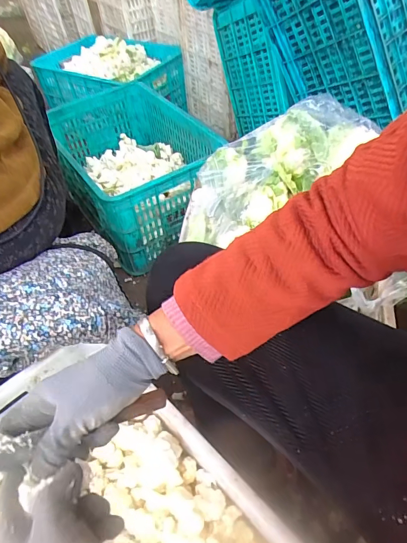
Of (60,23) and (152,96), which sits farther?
(60,23)

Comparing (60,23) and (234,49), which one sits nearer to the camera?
(234,49)

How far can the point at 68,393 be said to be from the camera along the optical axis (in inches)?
12.10

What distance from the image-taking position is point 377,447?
0.336 m

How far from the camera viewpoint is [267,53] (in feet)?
3.223

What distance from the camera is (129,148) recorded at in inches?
52.95

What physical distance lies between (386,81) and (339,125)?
11.3 centimetres

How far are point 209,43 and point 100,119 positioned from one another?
0.451 meters

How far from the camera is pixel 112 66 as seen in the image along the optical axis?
4.982 feet

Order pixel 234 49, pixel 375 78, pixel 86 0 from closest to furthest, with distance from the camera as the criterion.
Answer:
pixel 375 78 < pixel 234 49 < pixel 86 0

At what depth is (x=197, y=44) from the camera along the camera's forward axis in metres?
1.386

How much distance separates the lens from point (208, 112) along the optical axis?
5.024 feet

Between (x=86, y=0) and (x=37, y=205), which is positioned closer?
(x=37, y=205)

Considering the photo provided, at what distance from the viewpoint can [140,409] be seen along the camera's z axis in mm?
369

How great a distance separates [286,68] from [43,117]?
0.583m

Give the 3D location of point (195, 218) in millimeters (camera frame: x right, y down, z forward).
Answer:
(-16, -100, 726)

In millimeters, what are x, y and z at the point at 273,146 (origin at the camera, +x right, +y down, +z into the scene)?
(143, -256, 790)

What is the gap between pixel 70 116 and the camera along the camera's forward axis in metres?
1.286

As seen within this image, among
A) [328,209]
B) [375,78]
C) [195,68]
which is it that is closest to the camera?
[328,209]

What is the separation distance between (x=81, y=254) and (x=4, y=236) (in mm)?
122

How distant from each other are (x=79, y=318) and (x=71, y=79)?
1.381 m

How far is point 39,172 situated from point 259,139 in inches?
17.60

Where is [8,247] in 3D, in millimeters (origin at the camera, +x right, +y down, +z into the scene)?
(-299, -37, 593)
